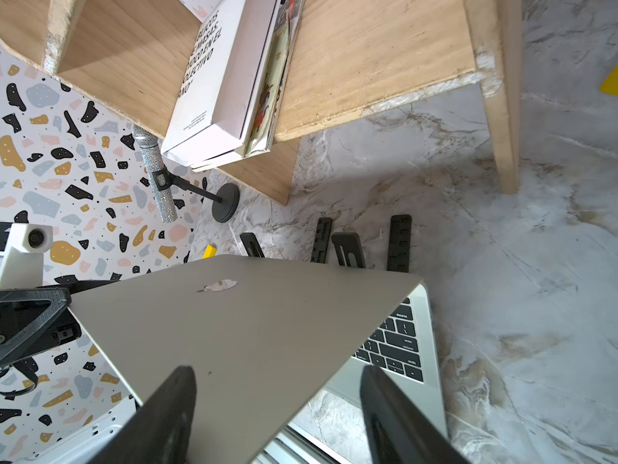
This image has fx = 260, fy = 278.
Q: how far away is pixel (531,228) from the camera in this shot
Measure in mm.
A: 329 mm.
Q: Give me the depth of pixel (257,244). Measure in mm.
A: 365 mm.
Q: Depth ordering question: pixel (103,423) in front of pixel (159,51) relative to the camera?
A: No.
Q: Depth to pixel (2,272), please. Measure in mm.
A: 214 mm.
Q: Pixel (167,70) or pixel (349,205), which one's closer?
A: Pixel (167,70).
